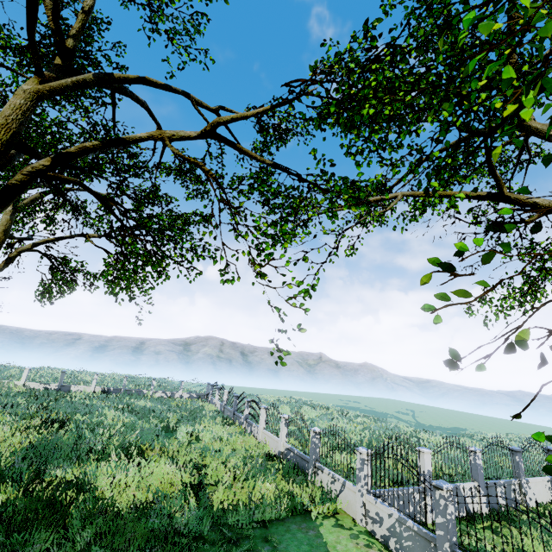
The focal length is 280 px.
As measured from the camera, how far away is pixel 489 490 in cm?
1229

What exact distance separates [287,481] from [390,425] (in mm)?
23501

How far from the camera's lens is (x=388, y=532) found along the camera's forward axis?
856 centimetres

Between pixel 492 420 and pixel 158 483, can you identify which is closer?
pixel 158 483

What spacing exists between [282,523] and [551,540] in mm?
9817

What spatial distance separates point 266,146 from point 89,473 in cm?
2177

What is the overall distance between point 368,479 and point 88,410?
20.9 m

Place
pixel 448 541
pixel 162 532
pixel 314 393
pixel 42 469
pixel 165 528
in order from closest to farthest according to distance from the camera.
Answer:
pixel 448 541 < pixel 162 532 < pixel 165 528 < pixel 42 469 < pixel 314 393

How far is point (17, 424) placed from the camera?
1559 cm

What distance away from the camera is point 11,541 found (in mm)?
6621

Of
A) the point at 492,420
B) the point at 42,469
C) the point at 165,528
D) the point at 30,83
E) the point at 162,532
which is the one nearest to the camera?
the point at 162,532

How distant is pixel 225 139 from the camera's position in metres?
8.82

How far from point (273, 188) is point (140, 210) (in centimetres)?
623

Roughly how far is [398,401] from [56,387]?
264 ft

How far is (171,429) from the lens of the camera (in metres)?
19.1

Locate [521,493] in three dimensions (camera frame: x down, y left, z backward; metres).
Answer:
(10.28, -11.58, -13.02)

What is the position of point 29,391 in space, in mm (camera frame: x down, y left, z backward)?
(11218, 23991, -26891)

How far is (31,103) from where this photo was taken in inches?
361

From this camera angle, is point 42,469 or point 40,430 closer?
point 42,469

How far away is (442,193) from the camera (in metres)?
15.7

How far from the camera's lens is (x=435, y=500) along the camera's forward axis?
7434mm

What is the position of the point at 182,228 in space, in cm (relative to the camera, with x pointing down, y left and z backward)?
(-475, 946, -2791)
